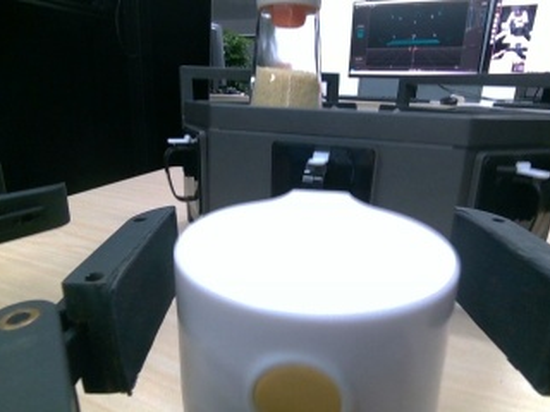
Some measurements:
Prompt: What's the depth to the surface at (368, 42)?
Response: Roughly 185 centimeters

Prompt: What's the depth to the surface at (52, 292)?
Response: Roughly 29 centimeters

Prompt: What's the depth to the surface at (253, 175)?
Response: Roughly 27 centimeters

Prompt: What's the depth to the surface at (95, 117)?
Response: Roughly 155 centimeters

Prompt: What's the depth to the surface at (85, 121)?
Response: Roughly 151 centimeters

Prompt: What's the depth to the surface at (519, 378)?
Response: Roughly 21 centimeters

